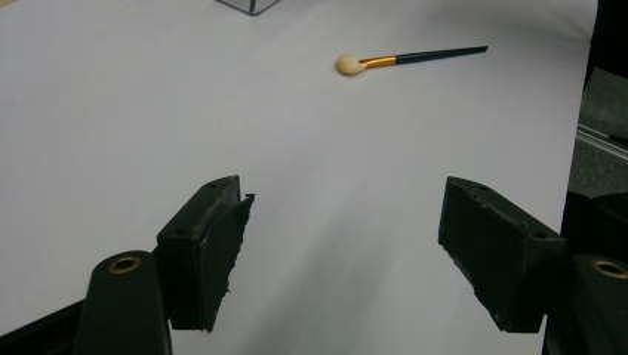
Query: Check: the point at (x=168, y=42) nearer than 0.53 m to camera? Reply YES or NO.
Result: YES
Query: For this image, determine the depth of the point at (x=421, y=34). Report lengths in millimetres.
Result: 328 mm
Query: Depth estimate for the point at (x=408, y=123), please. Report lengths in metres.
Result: 0.254 m
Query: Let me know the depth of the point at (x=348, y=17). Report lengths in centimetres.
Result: 33.7 cm
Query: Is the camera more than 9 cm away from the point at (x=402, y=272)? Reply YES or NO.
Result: YES
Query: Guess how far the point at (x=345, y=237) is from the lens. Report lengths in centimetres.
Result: 19.4 cm
